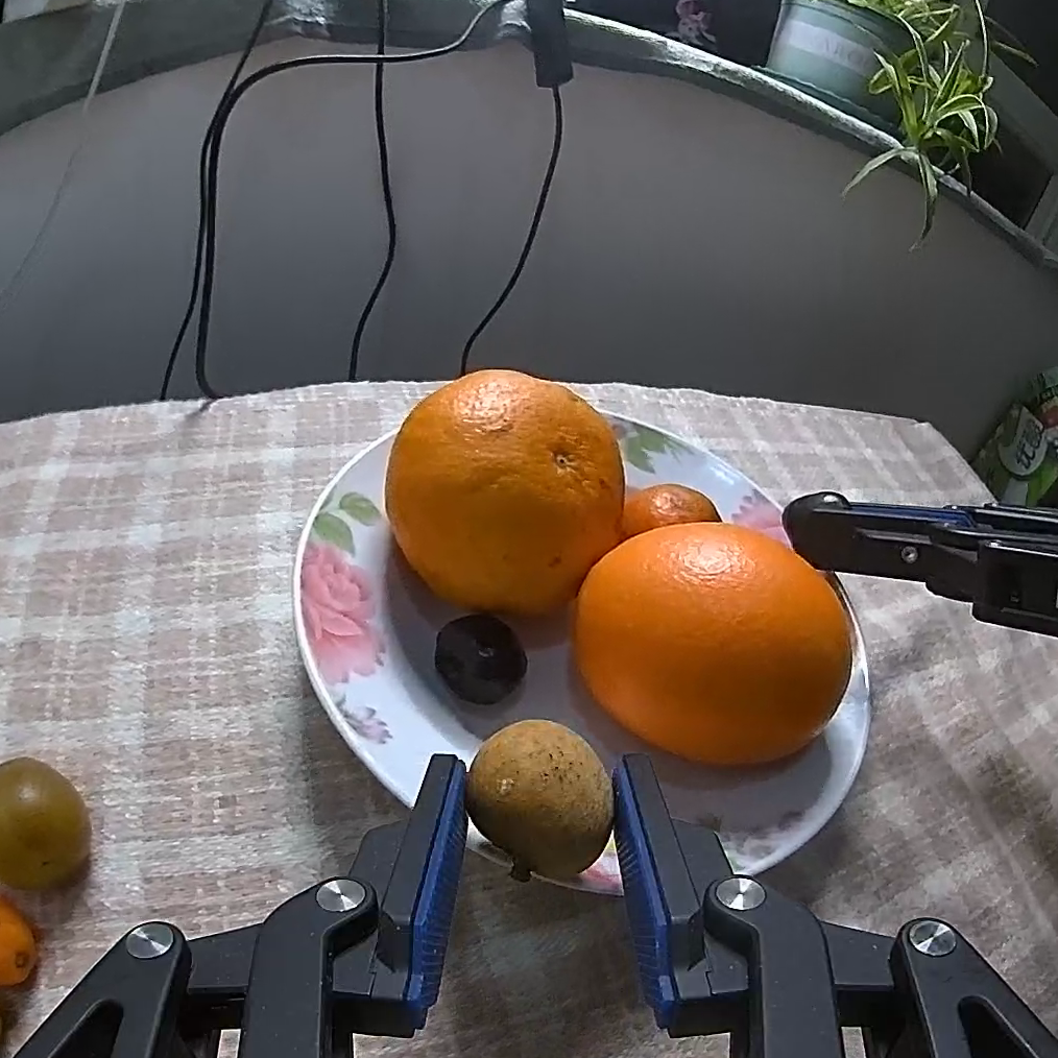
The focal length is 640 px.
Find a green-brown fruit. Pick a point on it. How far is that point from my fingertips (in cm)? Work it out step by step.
Where the fingertips would meet: pixel (540, 775), depth ≈ 13.1 cm
Green-brown fruit: pixel (538, 789), depth ≈ 10.6 cm
Forward = object depth − fingertip depth = 10.6 − 13.1 = -2.5 cm
Right of the fingertips ≈ 0.0 cm
Down from the fingertips ≈ -0.4 cm
Total distance = √(forward² + right² + down²) = √((-2.5)² + 0.0² + (-0.4)²) = 2.5 cm
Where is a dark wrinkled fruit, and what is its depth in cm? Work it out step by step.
Location: (480, 656)
Opposite edges: (453, 619), (506, 698)
Apparent size = √((506 − 453)² + (698 − 619)²) = 95 px
True size ≈ 2.5 cm
Distance = focal length × true size / apparent size = 640 × 2.5 / 95 = 16.8 cm
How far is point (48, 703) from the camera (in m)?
0.148
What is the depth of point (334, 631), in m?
0.157
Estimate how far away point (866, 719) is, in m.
0.175
